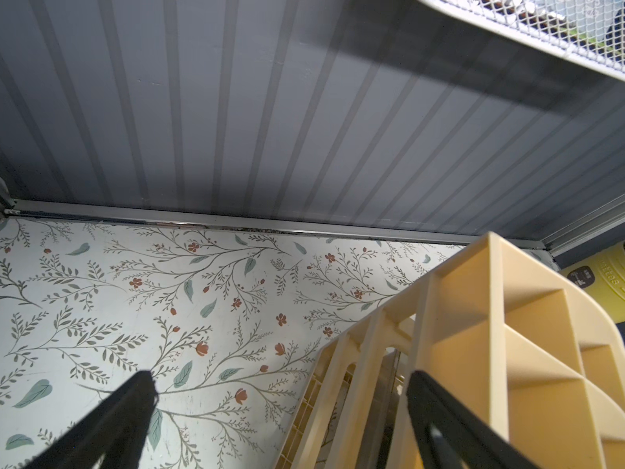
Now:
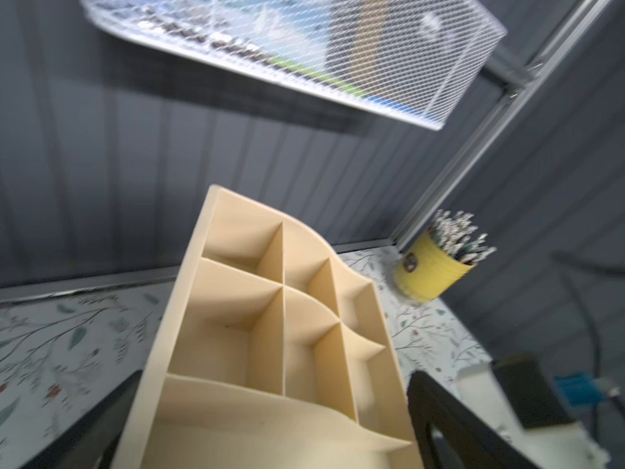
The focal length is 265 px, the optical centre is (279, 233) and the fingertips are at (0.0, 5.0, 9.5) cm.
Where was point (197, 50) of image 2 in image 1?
[499, 22]
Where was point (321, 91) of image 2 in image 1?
[606, 67]
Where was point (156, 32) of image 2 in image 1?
[471, 5]
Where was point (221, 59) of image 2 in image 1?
[517, 31]
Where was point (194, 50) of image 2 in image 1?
[496, 23]
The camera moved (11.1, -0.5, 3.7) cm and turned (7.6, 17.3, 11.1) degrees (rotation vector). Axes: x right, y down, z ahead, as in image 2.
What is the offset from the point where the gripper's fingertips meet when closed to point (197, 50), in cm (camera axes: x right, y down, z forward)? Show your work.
Match in image 1: (499, 22)
Lens distortion: small
With the camera's turn undone = (499, 22) rotated by (-7.6, -17.3, -11.1) degrees = (347, 77)
Parallax in x = 347 − 197 = 150 px
Pixels from centre = 347 − 279 = 68 px
Depth = (focal length × move right − pixels from centre × move ahead) ÷ parallax = (265 × 11.1 − 68 × 3.7) ÷ 150 = (2941.5 − 251.6) ÷ 150 = 2689.9 ÷ 150 = 17.9 cm
Right of the camera ≈ -5.6 cm
Down from the camera ≈ -11.6 cm
From the fingertips = (right, down, depth) − fingertips = (-5.6, -11.6, 17.9) − (0.0, 5.0, 9.5) = (-5.6, -16.6, 8.4) cm
If I closed now, would that point be between the fingertips? no
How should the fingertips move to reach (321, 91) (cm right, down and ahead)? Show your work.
Match in image 1: (606, 67)
Lens distortion: small
With the camera's turn undone = (606, 67) rotated by (-7.6, -17.3, -11.1) degrees = (421, 107)
Parallax in x = 421 − 321 = 100 px
Pixels from centre = 421 − 279 = 142 px
Depth = (focal length × move right − pixels from centre × move ahead) ÷ parallax = (265 × 11.1 − 142 × 3.7) ÷ 100 = (2941.5 − 525.4) ÷ 100 = 2416.1 ÷ 100 = 24.2 cm
Right of the camera ≈ 3.8 cm
Down from the camera ≈ -12.2 cm
From the fingertips = (right, down, depth) − fingertips = (3.8, -12.2, 24.2) − (0.0, 5.0, 9.5) = (3.8, -17.2, 14.7) cm
If I closed now, would that point be between the fingertips? no
